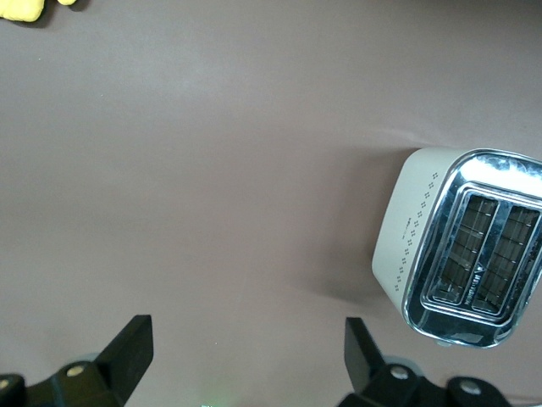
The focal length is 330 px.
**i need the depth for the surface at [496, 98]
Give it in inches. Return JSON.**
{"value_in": 21.1}

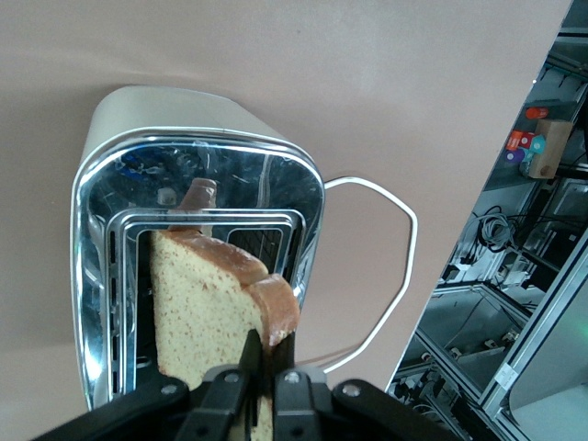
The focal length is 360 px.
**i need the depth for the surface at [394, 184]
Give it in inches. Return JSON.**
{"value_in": 20.0}

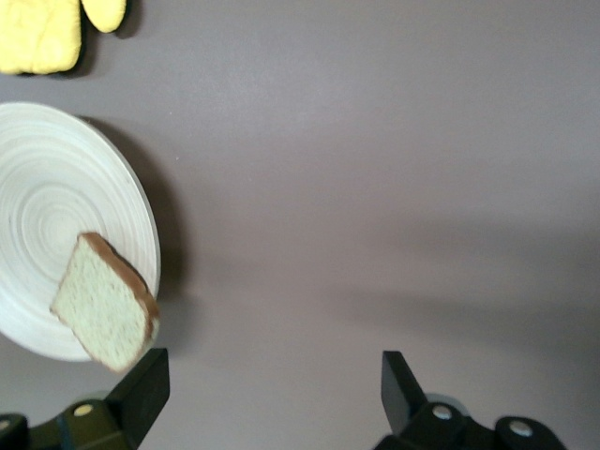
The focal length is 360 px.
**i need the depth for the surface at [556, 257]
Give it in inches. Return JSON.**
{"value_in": 13.1}

